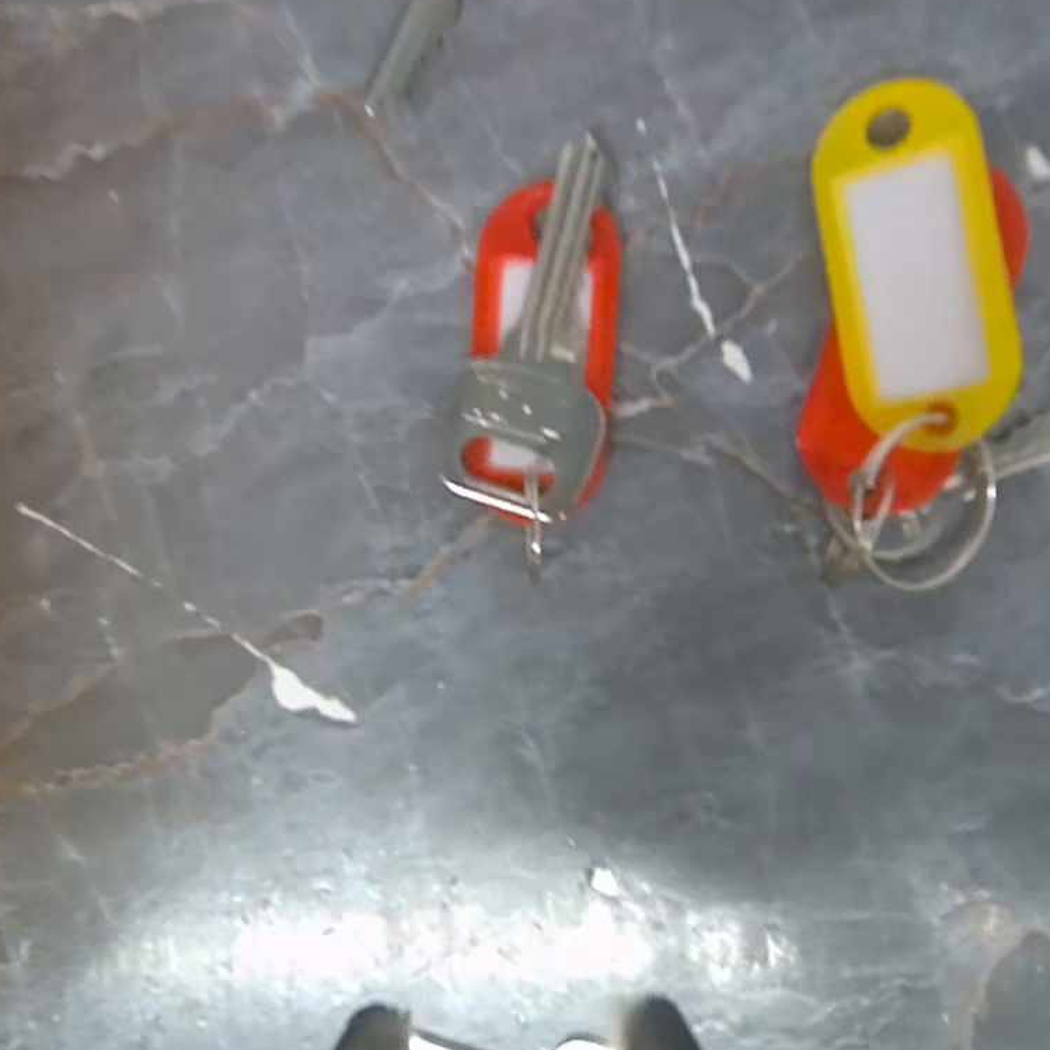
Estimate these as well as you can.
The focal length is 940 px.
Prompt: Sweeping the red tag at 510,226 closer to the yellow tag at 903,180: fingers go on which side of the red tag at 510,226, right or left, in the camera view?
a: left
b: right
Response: a

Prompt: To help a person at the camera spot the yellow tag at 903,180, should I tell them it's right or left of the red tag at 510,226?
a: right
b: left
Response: a

